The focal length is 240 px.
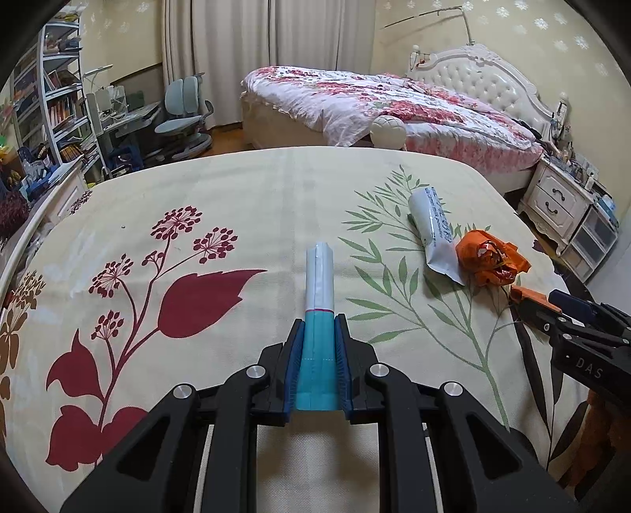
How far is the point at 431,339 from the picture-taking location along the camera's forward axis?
0.139 metres

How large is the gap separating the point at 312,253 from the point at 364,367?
3.35 inches

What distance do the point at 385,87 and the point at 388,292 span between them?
4.524ft

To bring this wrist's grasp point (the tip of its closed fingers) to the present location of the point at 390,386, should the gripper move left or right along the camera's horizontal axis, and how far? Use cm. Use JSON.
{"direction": "right", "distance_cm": 2.3}

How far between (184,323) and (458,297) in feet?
0.652

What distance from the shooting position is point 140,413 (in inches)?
3.78

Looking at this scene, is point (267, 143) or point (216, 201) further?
point (267, 143)

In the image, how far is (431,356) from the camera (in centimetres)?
13.2

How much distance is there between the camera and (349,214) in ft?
0.731

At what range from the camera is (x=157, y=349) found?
127 millimetres

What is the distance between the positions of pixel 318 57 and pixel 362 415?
3200 millimetres

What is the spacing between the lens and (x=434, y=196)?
0.643ft

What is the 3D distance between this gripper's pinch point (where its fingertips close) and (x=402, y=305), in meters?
0.065

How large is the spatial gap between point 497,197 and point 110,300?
1.624ft

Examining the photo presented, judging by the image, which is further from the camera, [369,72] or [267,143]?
[369,72]

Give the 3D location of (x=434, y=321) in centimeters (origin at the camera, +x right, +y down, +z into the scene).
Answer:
(8.0, 3.8, 14.9)

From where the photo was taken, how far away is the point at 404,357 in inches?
5.20

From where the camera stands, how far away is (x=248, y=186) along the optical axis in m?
0.255

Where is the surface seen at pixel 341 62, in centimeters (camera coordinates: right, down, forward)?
(30.5, -251.4, 220.6)

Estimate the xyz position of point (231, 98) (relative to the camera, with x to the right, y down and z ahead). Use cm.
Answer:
(-94.5, -184.1, 207.5)

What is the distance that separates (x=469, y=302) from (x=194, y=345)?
0.197 metres

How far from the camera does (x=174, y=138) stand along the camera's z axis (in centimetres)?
192.0

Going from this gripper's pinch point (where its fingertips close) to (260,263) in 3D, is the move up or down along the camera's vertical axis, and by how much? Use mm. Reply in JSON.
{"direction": "up", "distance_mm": 37}

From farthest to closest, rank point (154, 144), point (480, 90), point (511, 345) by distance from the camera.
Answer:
point (154, 144) → point (480, 90) → point (511, 345)

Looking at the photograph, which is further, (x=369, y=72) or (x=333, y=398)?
(x=369, y=72)

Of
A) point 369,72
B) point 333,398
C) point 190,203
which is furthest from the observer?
point 369,72

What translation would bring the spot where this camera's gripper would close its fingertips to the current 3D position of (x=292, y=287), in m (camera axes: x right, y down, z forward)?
(-0.017, -0.020, 0.034)
